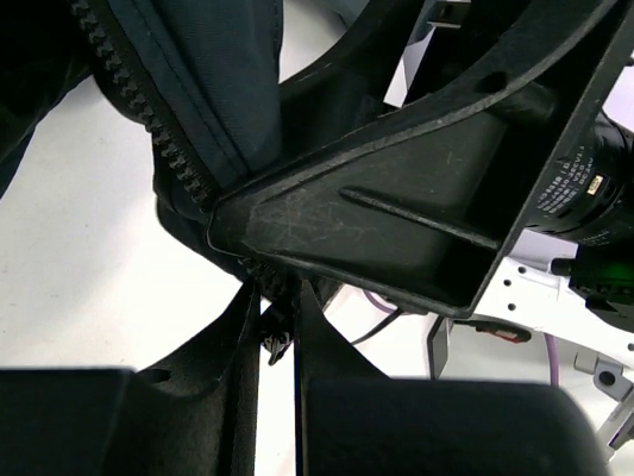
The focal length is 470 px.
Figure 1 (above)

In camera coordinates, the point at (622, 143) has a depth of 18 centimeters.
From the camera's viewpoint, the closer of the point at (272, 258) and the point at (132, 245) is the point at (272, 258).
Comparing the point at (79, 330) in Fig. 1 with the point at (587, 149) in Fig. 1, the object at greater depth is the point at (79, 330) in Fig. 1.
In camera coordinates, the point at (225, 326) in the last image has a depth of 10 centimeters.
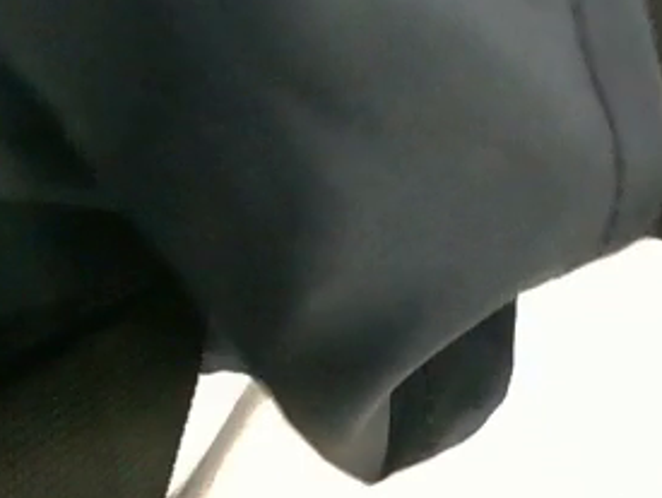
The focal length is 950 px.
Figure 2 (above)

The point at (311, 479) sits 36 centimeters from the camera.
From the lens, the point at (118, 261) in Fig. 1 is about 30 centimeters away.
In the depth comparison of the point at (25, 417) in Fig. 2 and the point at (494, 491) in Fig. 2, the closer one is the point at (25, 417) in Fig. 2.
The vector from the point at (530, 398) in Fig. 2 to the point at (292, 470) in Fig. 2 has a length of 18 centimeters.
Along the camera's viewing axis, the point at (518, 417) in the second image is 48 centimeters out.
